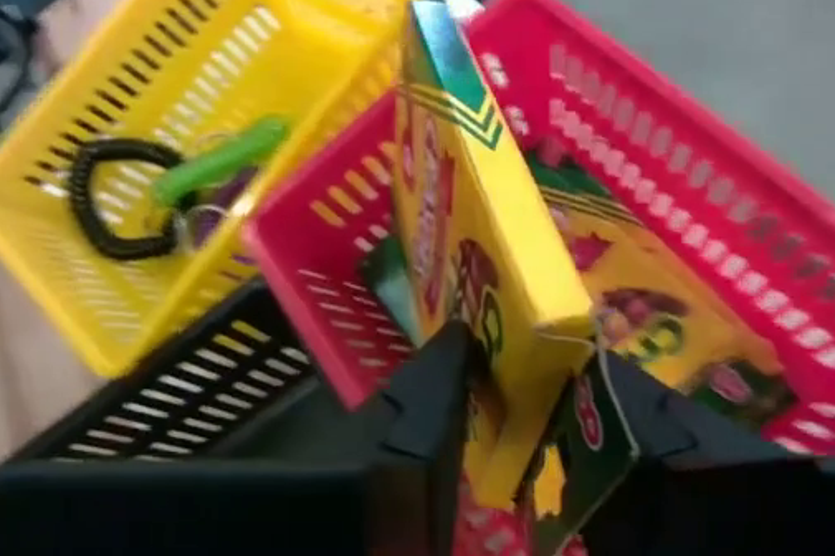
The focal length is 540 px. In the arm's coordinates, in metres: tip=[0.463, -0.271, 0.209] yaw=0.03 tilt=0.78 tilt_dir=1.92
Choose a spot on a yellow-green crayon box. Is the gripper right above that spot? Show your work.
Yellow-green crayon box: at (477, 249)
Going straight down, the gripper lands at: (517, 351)
Gap right in the picture: about -0.001 m
Gap up in the picture: about 0.013 m
Picture right, in the arm's axes = (cos(yaw), sin(yaw)) = (cos(0.03), sin(0.03)) = (1.000, 0.030)
Picture up, in the arm's axes = (-sin(yaw), cos(yaw)) = (-0.030, 1.000)
Move = gap right * picture right + gap up * picture up = -0.001 * (1.000, 0.030) + 0.013 * (-0.030, 1.000) = (-0.001, 0.013) m
Goal = tip + move = (0.463, -0.271) + (-0.001, 0.013) = (0.462, -0.258) m
Length of the move = sqrt((-0.001)^2 + 0.013^2) = 0.013 m
Lined up (within 0.02 m)? 0.013 < 0.02, so yes
